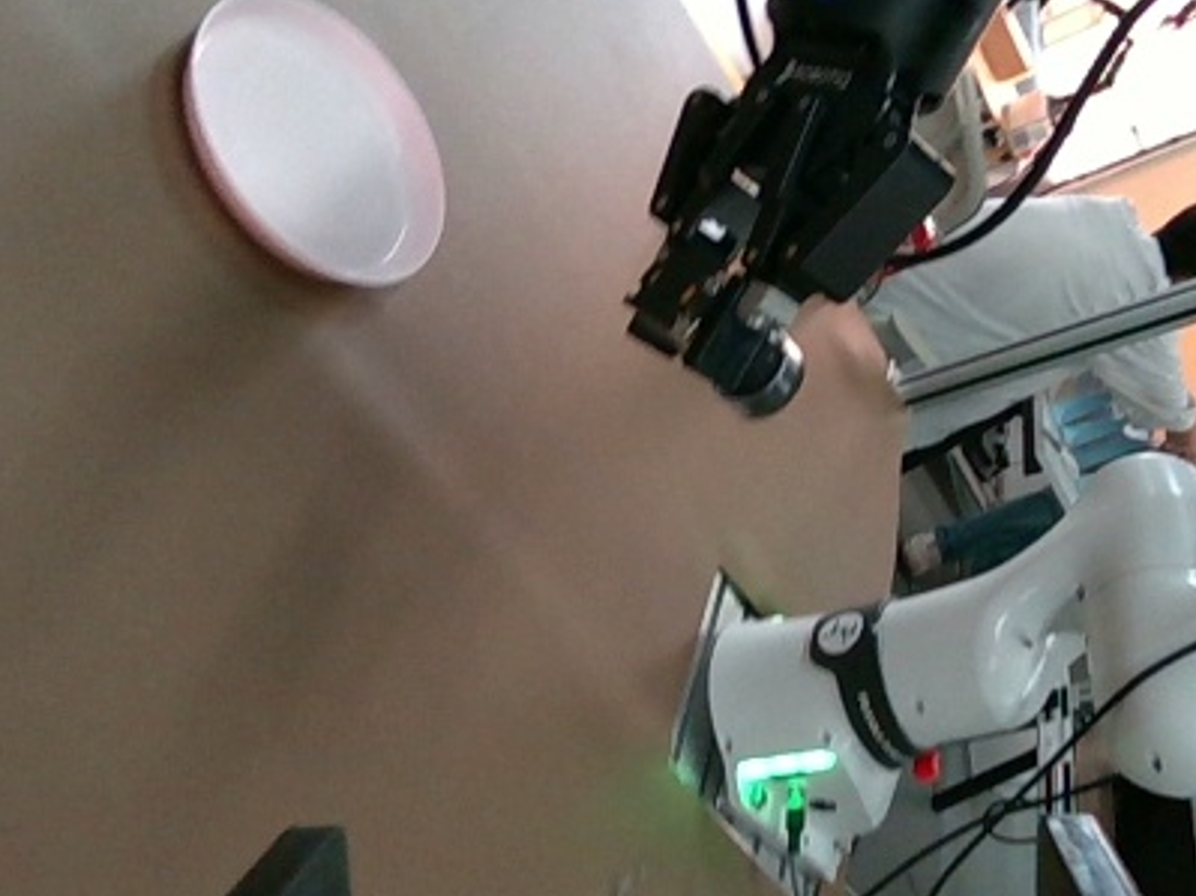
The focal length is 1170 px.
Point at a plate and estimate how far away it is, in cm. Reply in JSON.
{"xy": [316, 142], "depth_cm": 71.4}
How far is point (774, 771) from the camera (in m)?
0.899
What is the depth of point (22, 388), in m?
0.507
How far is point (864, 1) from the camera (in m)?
0.422
